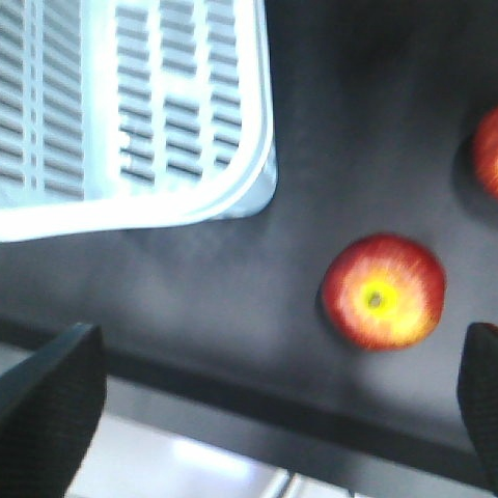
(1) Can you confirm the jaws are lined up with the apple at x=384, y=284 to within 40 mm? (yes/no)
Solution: No.
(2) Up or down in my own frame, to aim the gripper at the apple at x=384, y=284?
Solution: Down.
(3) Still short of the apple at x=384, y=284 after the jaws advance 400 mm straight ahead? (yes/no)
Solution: No.
